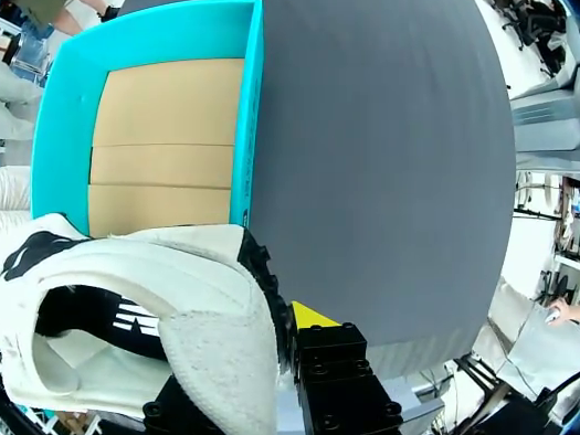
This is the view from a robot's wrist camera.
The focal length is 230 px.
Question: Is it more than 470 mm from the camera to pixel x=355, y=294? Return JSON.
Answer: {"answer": false}

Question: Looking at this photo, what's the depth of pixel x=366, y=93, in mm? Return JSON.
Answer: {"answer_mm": 326}

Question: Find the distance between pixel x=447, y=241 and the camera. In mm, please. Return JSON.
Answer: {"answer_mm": 382}

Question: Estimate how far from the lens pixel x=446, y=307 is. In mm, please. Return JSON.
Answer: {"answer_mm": 410}

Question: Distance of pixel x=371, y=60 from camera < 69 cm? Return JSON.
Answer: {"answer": true}

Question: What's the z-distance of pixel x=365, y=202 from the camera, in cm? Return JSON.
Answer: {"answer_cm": 35.0}

